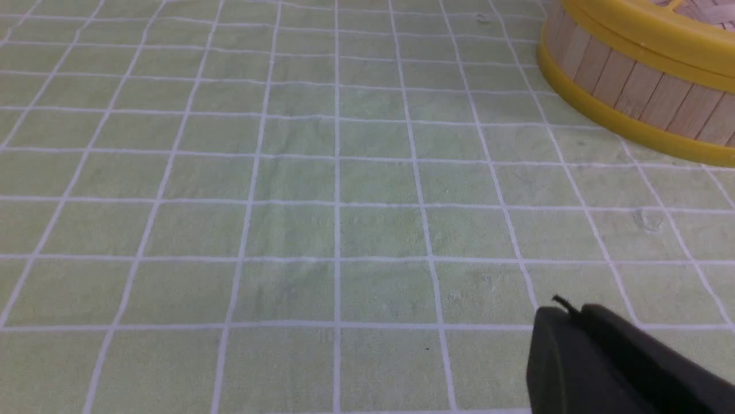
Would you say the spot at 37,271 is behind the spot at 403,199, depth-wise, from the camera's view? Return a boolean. false
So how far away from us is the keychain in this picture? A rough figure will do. This photo doesn't show any keychain.
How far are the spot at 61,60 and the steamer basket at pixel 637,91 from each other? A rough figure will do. Best guess: 15 inches.
